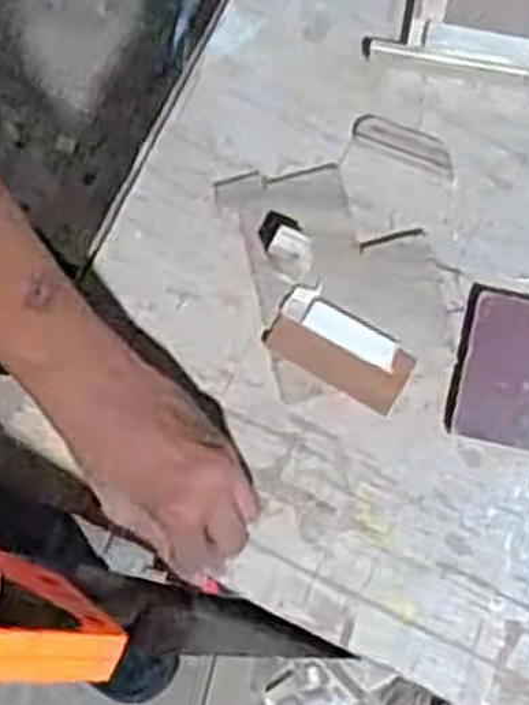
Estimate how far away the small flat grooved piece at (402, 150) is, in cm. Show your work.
Endpoints: (351, 125), (452, 162)
True size ≈ 6.9 cm
Size in pixels = √((452 - 351)² + (162 - 125)²) = 108 px
Focal length ≈ 1020 px
Depth = focal length × true size / size in pixels = 1020 × 6.9 / 108 = 65.2 cm
